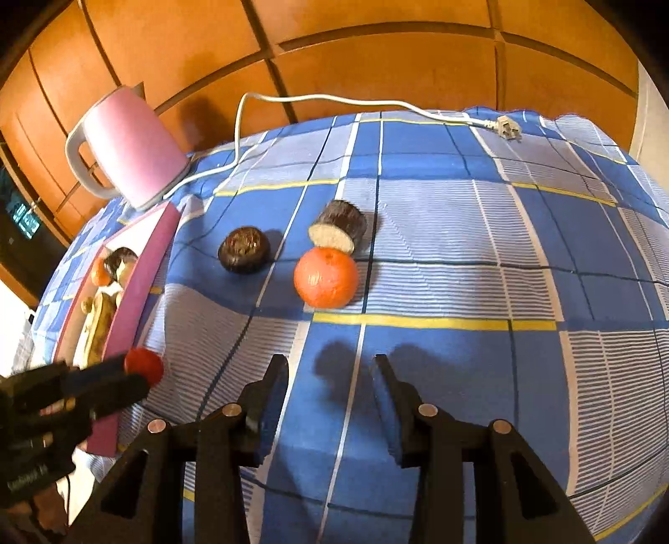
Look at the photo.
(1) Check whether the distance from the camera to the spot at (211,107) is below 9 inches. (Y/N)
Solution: N.
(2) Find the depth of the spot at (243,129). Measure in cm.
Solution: The camera is 42.6 centimeters from the spot at (243,129).
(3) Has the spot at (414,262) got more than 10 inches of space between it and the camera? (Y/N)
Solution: N.
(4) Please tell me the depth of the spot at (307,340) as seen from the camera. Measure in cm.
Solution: Roughly 15.6 centimeters.
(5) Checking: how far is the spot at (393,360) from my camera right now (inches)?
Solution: Depth: 5.3 inches.
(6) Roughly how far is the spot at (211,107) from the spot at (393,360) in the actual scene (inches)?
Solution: I'd say 21.8 inches.
